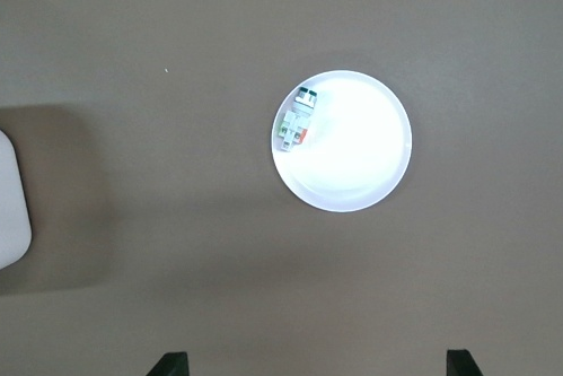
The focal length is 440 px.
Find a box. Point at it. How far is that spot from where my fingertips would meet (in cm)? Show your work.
Where the fingertips would meet: pixel (318, 359), depth ~ 16.4 cm
Box: pixel (5, 199), depth ~ 54.6 cm
Forward = object depth - fingertip depth = 54.6 - 16.4 = 38.2 cm
Right of the fingertips ~ -42.1 cm
Down from the fingertips ~ -6.1 cm
Distance = sqrt(forward**2 + right**2 + down**2) = sqrt(38.2**2 + (-42.1)**2 + (-6.1)**2) = 57.2 cm
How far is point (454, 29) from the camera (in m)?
0.572
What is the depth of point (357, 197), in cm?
59.8
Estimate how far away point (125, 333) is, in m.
0.635
